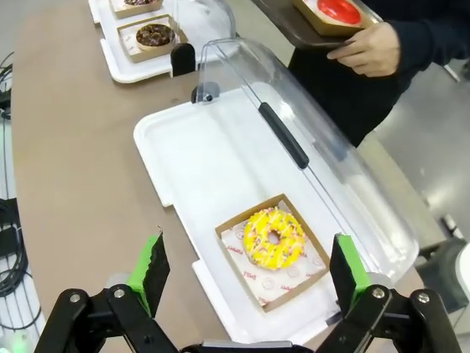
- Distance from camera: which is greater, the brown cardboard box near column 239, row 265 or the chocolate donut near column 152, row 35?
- Seen from the camera, of the brown cardboard box near column 239, row 265 and the chocolate donut near column 152, row 35 the further one is the chocolate donut.
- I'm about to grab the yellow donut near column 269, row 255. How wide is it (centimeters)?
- The estimated width of the yellow donut near column 269, row 255 is 9.2cm.
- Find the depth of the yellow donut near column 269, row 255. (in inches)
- Along the camera's viewing axis, the yellow donut near column 269, row 255 is 16.7in out.
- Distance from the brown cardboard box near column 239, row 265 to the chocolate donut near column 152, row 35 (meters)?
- A string stretched from the chocolate donut near column 152, row 35 to the brown cardboard box near column 239, row 265 would measure 0.544m.
